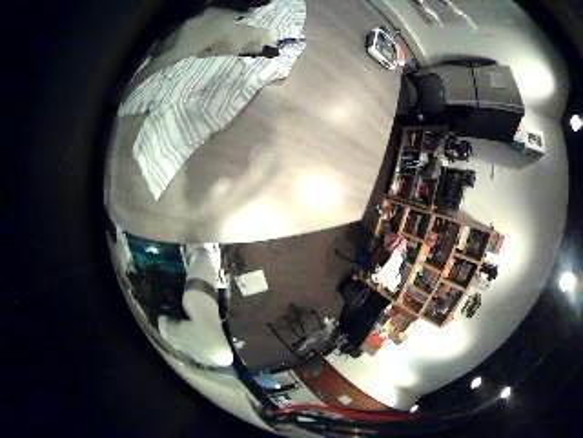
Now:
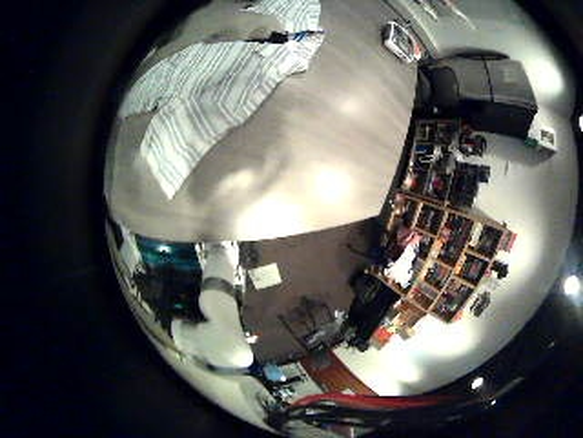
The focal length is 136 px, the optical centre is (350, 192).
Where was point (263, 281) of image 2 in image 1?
[249, 288]
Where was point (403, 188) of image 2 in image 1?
[390, 194]
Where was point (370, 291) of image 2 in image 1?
[360, 296]
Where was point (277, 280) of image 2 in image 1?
[264, 286]
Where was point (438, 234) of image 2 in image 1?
[425, 238]
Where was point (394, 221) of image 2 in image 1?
[381, 227]
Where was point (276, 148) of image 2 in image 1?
[257, 153]
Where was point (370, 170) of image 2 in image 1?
[352, 175]
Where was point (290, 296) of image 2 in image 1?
[278, 303]
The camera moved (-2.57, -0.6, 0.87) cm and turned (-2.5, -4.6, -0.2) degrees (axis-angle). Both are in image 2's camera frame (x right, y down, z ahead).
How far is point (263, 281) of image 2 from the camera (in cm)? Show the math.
In image 1: (249, 288)
Lens distortion: too large to triangulate
Estimated depth ≈ 106.8 cm
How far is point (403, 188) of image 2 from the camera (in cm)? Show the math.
In image 1: (390, 194)
Lens distortion: small
With the camera's turn undone = (390, 194) rotated by (2.5, 4.6, 0.2) degrees = (402, 188)
Parallax in x = 402 - 403 = -1 px, too small to triangulate
Estimated depth ≈ 197.7 cm
